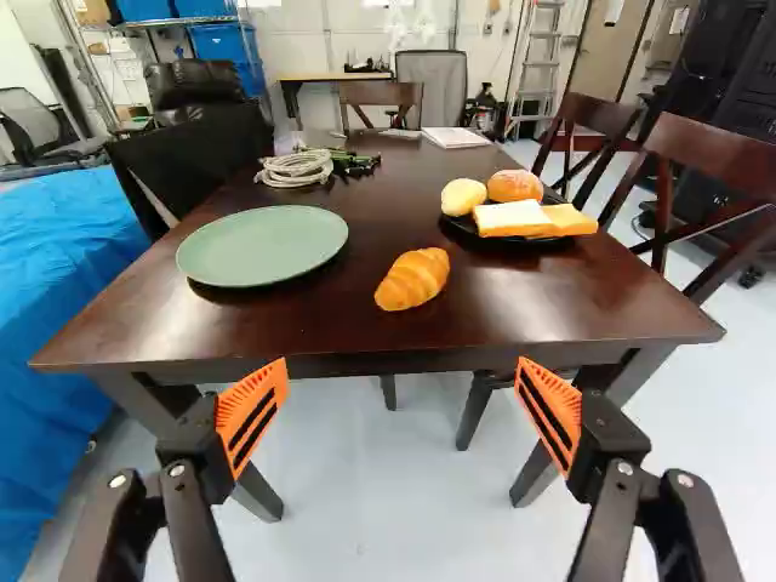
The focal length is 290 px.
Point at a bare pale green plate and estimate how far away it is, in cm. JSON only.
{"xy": [262, 246], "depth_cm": 45.9}
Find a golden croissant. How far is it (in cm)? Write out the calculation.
Location: (414, 278)
Opposite edges: (405, 252), (418, 305)
Size in pixels = √((418 - 405)² + (305 - 252)²) = 55 px
Physical size ≈ 6.9 cm
Distance = focal length × physical size / size in pixels = 290 × 6.9 / 55 = 36.4 cm
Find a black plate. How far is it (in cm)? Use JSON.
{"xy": [542, 241], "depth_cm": 45.3}
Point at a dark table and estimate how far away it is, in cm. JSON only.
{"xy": [364, 332], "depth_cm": 32.5}
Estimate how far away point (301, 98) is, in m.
3.511
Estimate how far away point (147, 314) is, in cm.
34.6
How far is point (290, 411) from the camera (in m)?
0.995
